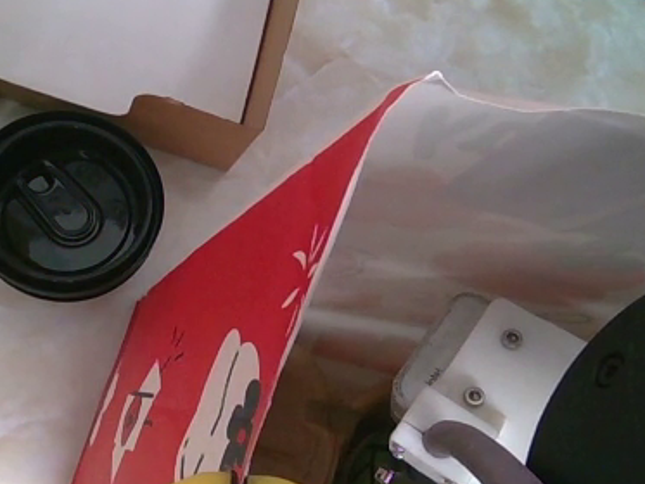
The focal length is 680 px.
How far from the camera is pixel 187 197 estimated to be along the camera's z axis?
1.190 ft

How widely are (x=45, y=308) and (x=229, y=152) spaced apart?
0.12 metres

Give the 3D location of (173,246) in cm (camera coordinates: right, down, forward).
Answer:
(-7.9, 0.2, 35.3)

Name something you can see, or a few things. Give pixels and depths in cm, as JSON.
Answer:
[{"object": "loose black lid", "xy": [63, 204], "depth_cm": 31.4}, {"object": "open cardboard box", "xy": [289, 16], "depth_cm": 35.9}]

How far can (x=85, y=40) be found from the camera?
0.35 m

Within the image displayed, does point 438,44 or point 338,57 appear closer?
point 338,57

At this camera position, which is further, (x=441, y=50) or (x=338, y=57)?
(x=441, y=50)

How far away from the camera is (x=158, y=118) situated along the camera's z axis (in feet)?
1.06

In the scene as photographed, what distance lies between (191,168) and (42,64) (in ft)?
0.30

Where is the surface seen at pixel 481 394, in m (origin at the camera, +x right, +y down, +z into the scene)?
(0.042, 0.041, 0.187)

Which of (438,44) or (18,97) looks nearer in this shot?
(18,97)

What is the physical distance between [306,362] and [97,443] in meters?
0.11

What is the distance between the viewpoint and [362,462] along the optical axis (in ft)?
1.05

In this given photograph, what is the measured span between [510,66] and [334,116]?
146mm

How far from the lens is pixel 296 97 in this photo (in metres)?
0.41

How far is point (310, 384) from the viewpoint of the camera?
1.079ft

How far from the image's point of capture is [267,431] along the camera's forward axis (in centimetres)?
32.4

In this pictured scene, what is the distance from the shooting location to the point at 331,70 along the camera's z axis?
0.42 m
